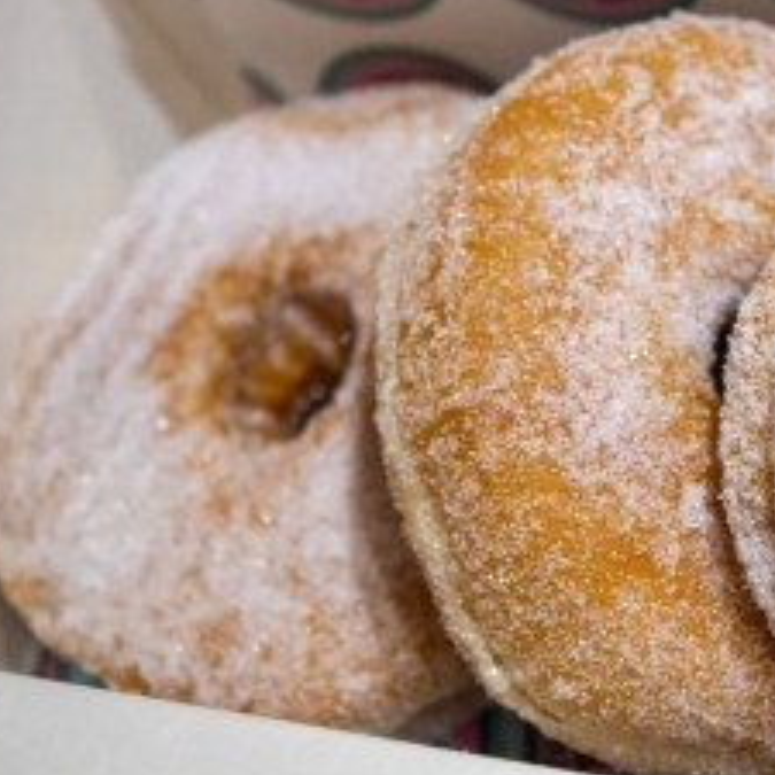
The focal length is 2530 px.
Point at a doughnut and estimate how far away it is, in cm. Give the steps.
Position in the image: (614, 390)
Opposite edges: (594, 756), (642, 25)
Size in the image = √((642 - 594)² + (756 - 25)²) = 733 px
Actual size ≈ 9.0 cm
Distance from the camera = focal length × actual size / size in the image = 2530 × 9.0 / 733 = 31.1 cm
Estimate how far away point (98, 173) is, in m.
0.386
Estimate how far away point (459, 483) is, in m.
0.308
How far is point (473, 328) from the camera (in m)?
0.308
